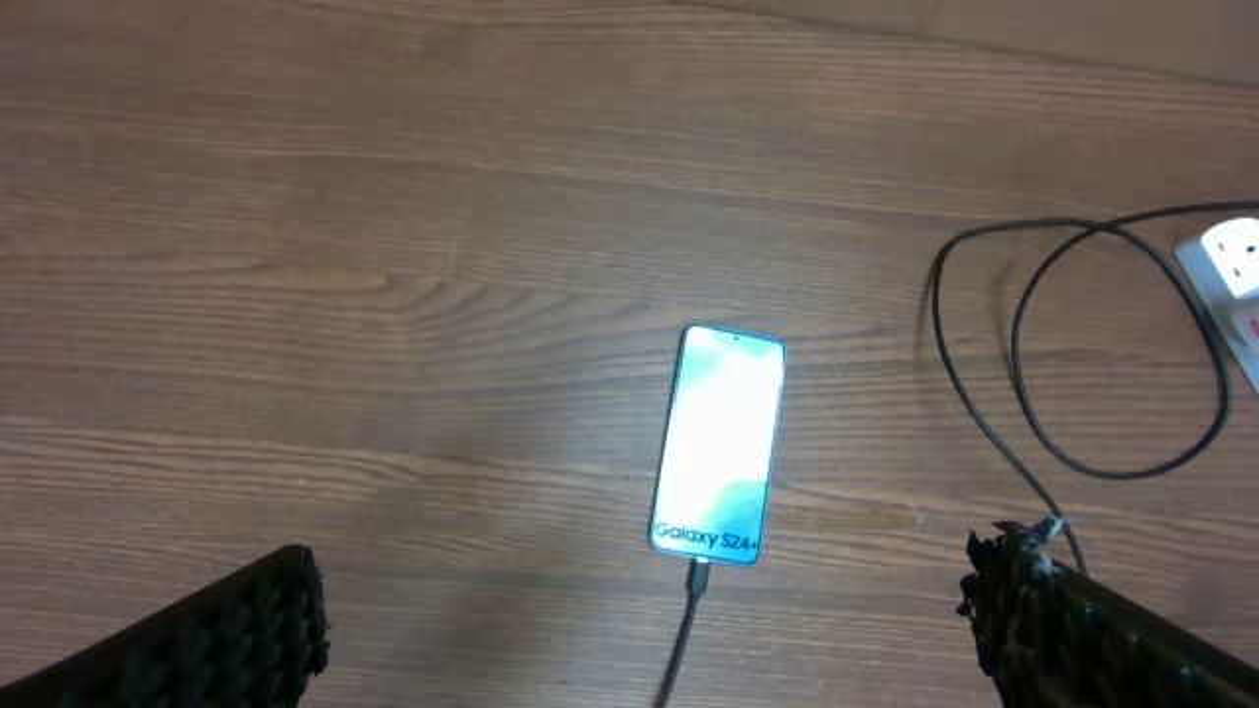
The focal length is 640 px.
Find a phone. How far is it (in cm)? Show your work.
Location: (711, 510)
Opposite edges: (702, 556), (739, 333)
Apparent size = sqrt((739 - 702)^2 + (556 - 333)^2) = 226 px
Physical size ≈ 15.6 cm
Distance = focal length * physical size / apparent size = 640 * 15.6 / 226 = 44.2 cm
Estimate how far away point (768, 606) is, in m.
0.43
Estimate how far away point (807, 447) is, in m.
0.46
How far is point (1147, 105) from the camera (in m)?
0.54
